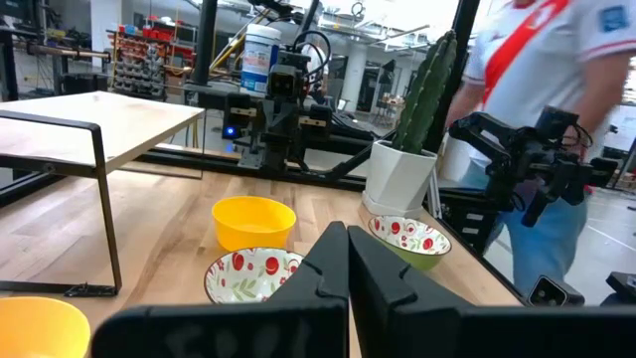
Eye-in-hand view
Is the yellow bowl at pixel (45, 328) positioned to the left or right of the gripper in this frame? Answer: left
How much up or down, in gripper terms, separates the jaws' aim from the yellow bowl at pixel (45, 328) (mm)? Answer: down: 126 millimeters
